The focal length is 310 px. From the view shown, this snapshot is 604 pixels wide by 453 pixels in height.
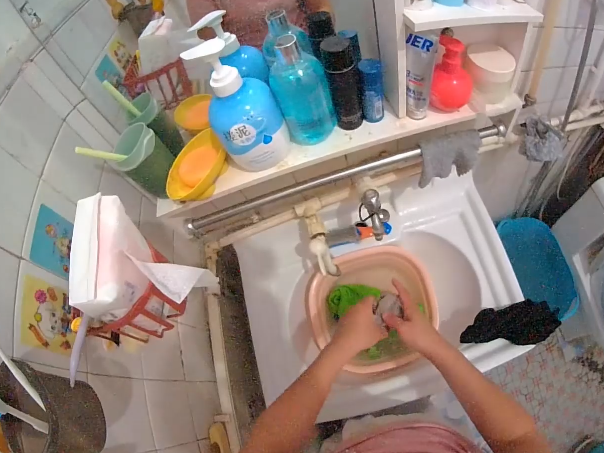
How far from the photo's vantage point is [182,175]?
1.342ft

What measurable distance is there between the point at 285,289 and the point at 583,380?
1571mm

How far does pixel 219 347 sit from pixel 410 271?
17.26 inches

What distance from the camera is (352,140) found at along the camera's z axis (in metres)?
0.41

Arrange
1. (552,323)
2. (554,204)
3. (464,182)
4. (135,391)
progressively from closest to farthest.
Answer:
(135,391), (552,323), (464,182), (554,204)

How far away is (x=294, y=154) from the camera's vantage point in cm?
42.6

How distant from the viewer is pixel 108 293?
0.22m

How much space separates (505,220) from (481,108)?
32.21 inches

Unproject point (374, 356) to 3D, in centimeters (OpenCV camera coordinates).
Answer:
(15.9, 29.5, 63.5)

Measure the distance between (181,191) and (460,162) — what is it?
47.0cm

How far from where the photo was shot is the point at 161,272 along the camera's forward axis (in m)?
0.27

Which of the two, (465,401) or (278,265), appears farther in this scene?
(278,265)

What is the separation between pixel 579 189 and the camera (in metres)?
0.80

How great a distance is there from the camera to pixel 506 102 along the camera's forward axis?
1.209 ft

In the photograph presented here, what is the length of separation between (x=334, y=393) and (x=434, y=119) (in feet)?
1.79

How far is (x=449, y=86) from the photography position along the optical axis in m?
0.36

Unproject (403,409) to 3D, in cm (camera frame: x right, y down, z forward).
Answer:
(18.7, 35.4, 49.1)

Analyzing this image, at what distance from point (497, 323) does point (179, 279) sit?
0.59m

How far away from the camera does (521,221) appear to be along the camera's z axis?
3.186ft

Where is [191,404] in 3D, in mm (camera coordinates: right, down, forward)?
(-194, 299, 434)

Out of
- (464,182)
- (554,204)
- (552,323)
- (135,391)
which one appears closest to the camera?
(135,391)

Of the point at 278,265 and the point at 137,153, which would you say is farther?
the point at 278,265

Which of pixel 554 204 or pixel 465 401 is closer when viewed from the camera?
pixel 465 401
